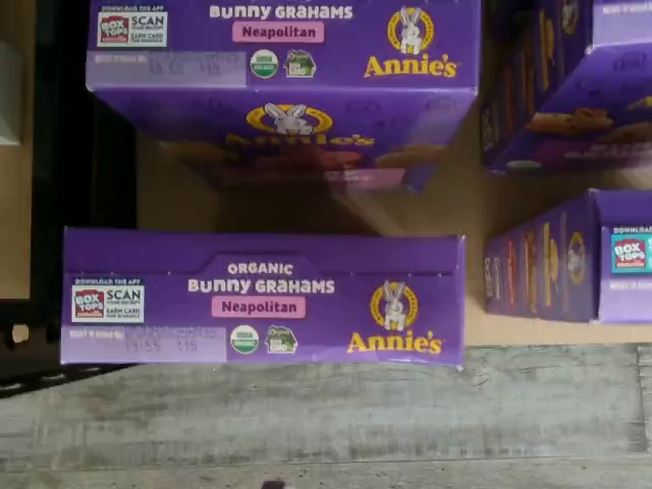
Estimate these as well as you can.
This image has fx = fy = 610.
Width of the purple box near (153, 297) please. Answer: From the image, the width of the purple box near (153, 297) is estimated at 42 millimetres.
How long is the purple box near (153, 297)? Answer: Tip to tip, the purple box near (153, 297) measures about 135 millimetres.
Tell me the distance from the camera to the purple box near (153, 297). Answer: The picture puts the purple box near (153, 297) at a depth of 207 millimetres.
